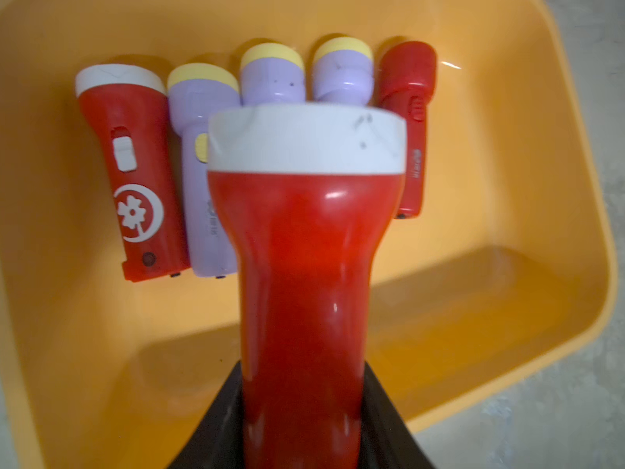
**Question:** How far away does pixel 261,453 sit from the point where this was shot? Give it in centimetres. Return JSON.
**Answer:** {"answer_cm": 6.8}

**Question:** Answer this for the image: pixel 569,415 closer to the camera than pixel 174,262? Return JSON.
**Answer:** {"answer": false}

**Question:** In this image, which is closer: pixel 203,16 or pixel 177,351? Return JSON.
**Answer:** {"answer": "pixel 203,16"}

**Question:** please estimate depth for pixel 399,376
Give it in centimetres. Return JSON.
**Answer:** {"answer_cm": 17.5}

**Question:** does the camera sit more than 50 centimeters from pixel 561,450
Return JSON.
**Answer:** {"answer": false}

